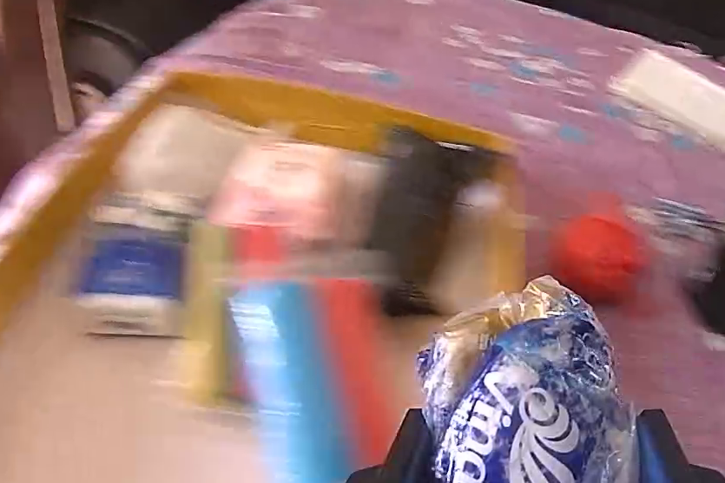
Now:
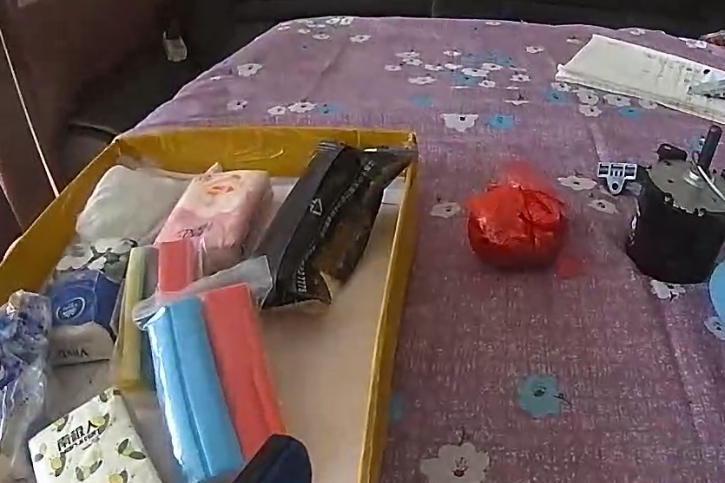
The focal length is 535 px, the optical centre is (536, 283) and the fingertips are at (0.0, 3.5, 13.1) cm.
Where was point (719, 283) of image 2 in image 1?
out of view
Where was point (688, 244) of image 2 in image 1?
out of view
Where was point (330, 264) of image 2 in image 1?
[421, 268]
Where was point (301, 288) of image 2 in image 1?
[411, 296]
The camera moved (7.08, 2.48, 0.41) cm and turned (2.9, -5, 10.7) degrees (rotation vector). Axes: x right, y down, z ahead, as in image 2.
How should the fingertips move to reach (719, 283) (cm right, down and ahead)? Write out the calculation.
Match in image 1: out of view, so can't triangulate
Estimated depth ≈ 28.3 cm
Right of the camera ≈ 10.0 cm
Down from the camera ≈ 0.0 cm
From the fingertips = (right, down, depth) − fingertips = (10.0, 0.0, 28.3) − (0.0, 3.5, 13.1) = (10.0, -3.5, 15.2) cm
Between the fingers? no
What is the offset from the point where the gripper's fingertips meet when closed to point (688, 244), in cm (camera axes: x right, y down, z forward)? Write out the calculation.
Match in image 1: out of view, so can't triangulate
Estimated depth ≈ 29.1 cm
Right of the camera ≈ 8.5 cm
Down from the camera ≈ -2.2 cm
From the fingertips = (right, down, depth) − fingertips = (8.5, -2.2, 29.1) − (0.0, 3.5, 13.1) = (8.5, -5.7, 16.0) cm
Between the fingers? no
